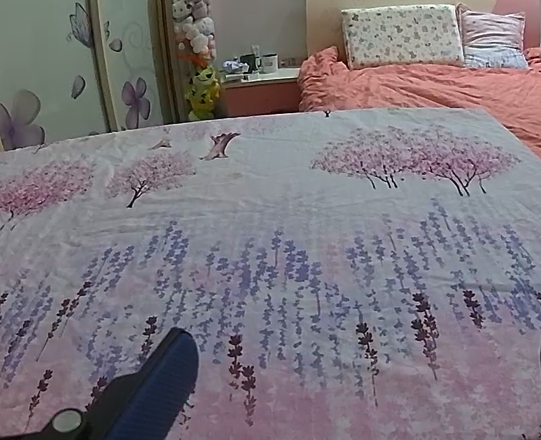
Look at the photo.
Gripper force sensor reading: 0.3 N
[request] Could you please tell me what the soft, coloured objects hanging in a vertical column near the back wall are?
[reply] They appear to be plush toys.
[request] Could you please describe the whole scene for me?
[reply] This is an indoor room seen across a wide, pale fabric surface printed with pink trees and purple and blue flower sprigs. Behind it are coral-coloured bedding with two pillows, a small cabinet with items on top, a hanging column of plush toys and a panel decorated with purple flowers and a butterfly. A dark gripper part shows at the lower left.
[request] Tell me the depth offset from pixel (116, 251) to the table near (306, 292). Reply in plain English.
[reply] That's about -3.0 inches.
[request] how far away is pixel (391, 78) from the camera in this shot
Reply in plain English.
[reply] Roughly 68.1 inches.
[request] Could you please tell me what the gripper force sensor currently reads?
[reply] The gripper force sensor reads 0.3 N.
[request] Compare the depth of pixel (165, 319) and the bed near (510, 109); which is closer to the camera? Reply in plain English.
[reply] Pixel (165, 319) is in front.
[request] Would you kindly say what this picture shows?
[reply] The picture shows a bedroom with a floral-printed cover spread across the foreground and a bed with coral-coloured bedding behind it.
